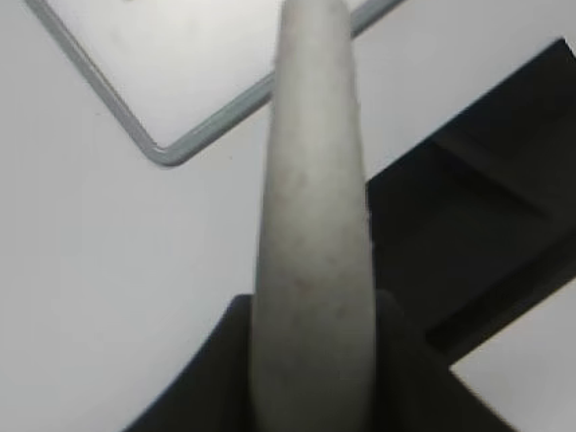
Prompt: Quick one: depth of the spot at column 467, row 118? Round it.
Response: 32 centimeters

Prompt: Let me know the depth of the spot at column 15, row 12. Round it.
Response: 32 centimeters

Prompt: Now determine: the spot at column 286, row 318 or the spot at column 165, row 334, which is farther from the camera?
Response: the spot at column 165, row 334

